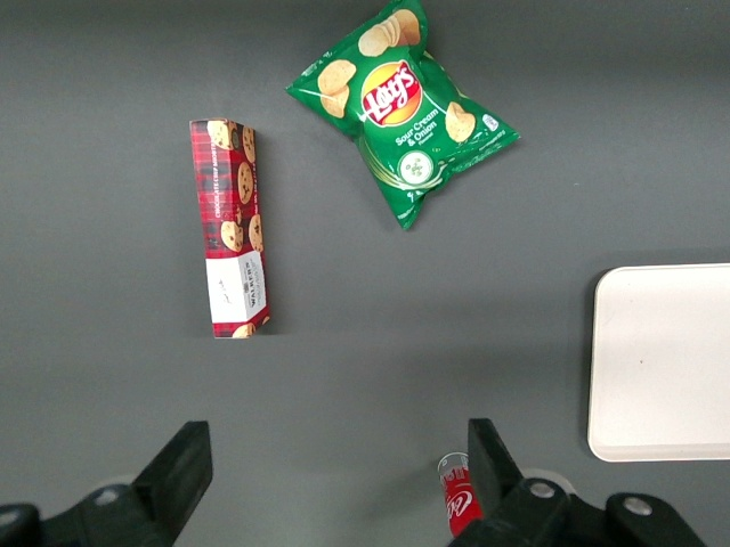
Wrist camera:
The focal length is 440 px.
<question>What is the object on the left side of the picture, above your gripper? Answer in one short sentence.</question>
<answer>It is a red plaid box with cookies pictured on it.</answer>
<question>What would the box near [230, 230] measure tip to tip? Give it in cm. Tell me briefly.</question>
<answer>Best guess, 23 centimetres.</answer>
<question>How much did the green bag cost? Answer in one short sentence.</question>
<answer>I can't tell the bag's price from this photo.</answer>
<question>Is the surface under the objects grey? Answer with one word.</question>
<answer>Yes</answer>
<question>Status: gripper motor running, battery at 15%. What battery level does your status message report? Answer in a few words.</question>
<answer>15%</answer>
